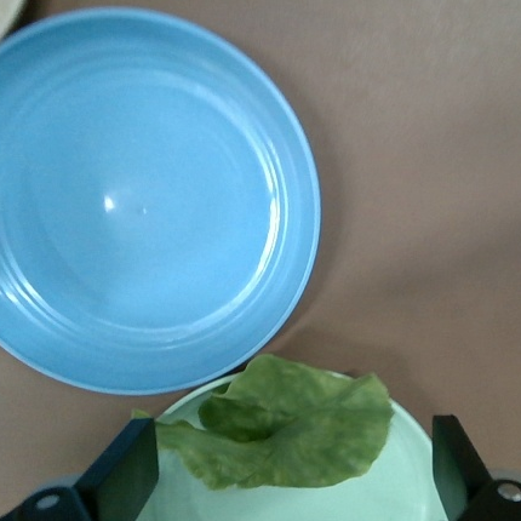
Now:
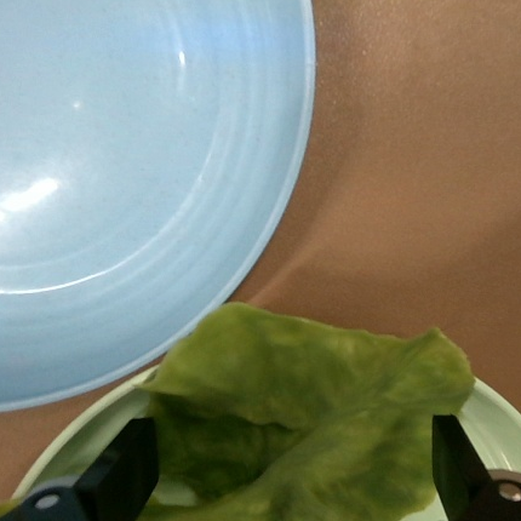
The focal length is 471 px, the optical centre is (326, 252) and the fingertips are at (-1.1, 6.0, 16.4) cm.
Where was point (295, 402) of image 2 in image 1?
[293, 401]
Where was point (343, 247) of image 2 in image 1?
[328, 318]
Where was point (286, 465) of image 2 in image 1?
[284, 435]
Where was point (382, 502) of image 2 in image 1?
[336, 467]
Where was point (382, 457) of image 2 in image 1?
[339, 440]
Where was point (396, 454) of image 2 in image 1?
[348, 440]
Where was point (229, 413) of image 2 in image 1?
[256, 405]
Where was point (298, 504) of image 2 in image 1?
[288, 460]
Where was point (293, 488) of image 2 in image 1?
[286, 450]
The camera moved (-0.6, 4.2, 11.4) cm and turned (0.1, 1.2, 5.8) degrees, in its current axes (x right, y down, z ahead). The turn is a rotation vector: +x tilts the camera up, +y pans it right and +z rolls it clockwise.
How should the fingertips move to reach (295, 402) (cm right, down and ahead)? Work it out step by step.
Same point in image 1: (293, 401)
Lens distortion: small
Without the rotation = (293, 401) rotated by (-0.1, -1.2, -5.8) degrees = (298, 405)
Shift in x = 298 - 295 = 3 px, too small to triangulate
Depth by eye ≈ 14.6 cm
Right of the camera = (x - centre x) · depth / focal length = (295 - 326) · 14.6 / 471 = -1.0 cm
Down from the camera = (y - centre y) · depth / focal length = (402 - 252) · 14.6 / 471 = 4.6 cm
From the fingertips = (right, down, depth) - fingertips = (-1.0, 4.6, 14.6) - (-1.1, 6.0, 16.4) = (0.1, -1.4, -1.8) cm
Between the fingers? maybe
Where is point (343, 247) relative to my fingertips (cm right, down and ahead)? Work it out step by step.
Same point in image 1: (328, 318)
Lens distortion: small
Without the rotation = (328, 318) rotated by (-0.1, -1.2, -5.8) degrees = (325, 319)
Shift in y = 319 - 247 = 72 px
Pixels from centre = 319 - 252 = 67 px
Depth = (focal length · move down - pixels from centre · move ahead) / shift = (471 · 4.2 - 67 · 11.4) / 72 = (1978.2 - 763.8) / 72 = 1214.4 / 72 = 16.9 cm
Right of the camera = (x - centre x) · depth / focal length = (343 - 326) · 16.9 / 471 = 0.6 cm
Down from the camera = (y - centre y) · depth / focal length = (247 - 252) · 16.9 / 471 = -0.2 cm
From the fingertips = (right, down, depth) - fingertips = (0.6, -0.2, 16.9) - (-1.1, 6.0, 16.4) = (1.7, -6.2, 0.5) cm
Between the fingers? no
